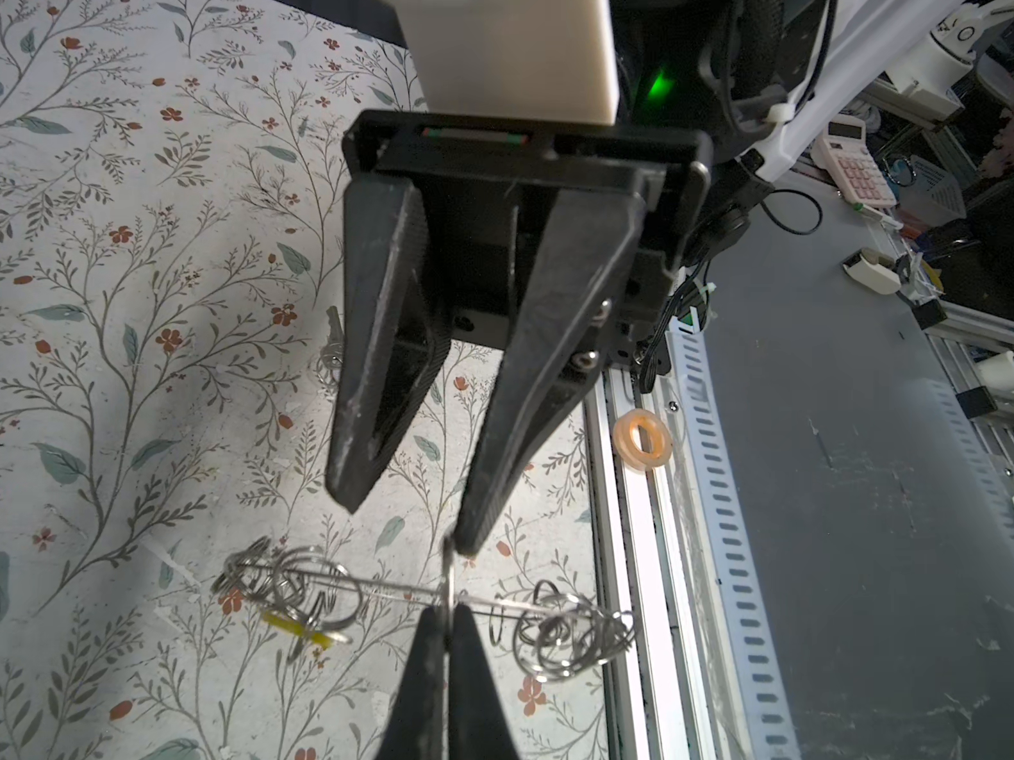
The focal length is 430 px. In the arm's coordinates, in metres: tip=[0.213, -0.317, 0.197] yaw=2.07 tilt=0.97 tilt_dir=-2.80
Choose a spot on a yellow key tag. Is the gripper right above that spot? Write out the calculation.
Yellow key tag: at (294, 628)
Where the gripper would land: (366, 632)
Gap right in the image ≈ -0.040 m
Gap up in the image ≈ 0.001 m
Image right, in the arm's axes = (cos(yaw), sin(yaw)) = (cos(2.07), sin(2.07)) = (-0.479, 0.878)
Image up, in the arm's axes = (-sin(yaw), cos(yaw)) = (-0.878, -0.479)
Move = gap right × image right + gap up × image up = -0.040 × (-0.479, 0.878) + 0.001 × (-0.878, -0.479) = (0.018, -0.036) m
Target = tip + move = (0.213, -0.317) + (0.018, -0.036) = (0.231, -0.353) m
Distance to move = √(0.018² + (-0.036)²) = 0.040 m
Lined up (within 0.02 m)? 0.040 ≥ 0.02, so no
